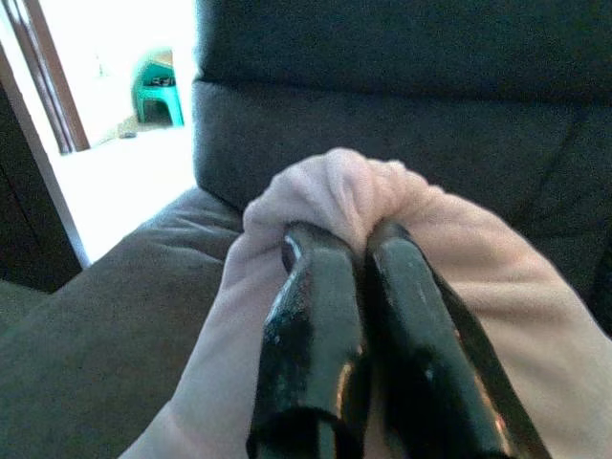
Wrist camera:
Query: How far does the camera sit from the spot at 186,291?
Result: 18.2 inches.
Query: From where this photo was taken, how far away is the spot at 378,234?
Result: 3.4 inches.
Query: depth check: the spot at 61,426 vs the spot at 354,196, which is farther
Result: The spot at 61,426.
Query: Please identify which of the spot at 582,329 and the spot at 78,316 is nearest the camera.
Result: The spot at 582,329.
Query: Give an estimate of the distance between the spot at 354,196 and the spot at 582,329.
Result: 2.8 inches.
